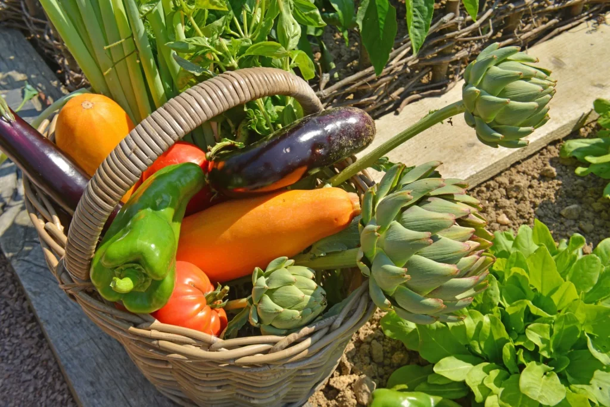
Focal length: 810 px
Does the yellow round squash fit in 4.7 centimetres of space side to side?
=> no
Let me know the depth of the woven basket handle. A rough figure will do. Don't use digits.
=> sixty-nine centimetres
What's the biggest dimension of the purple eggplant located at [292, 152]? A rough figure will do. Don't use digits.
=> seventeen centimetres
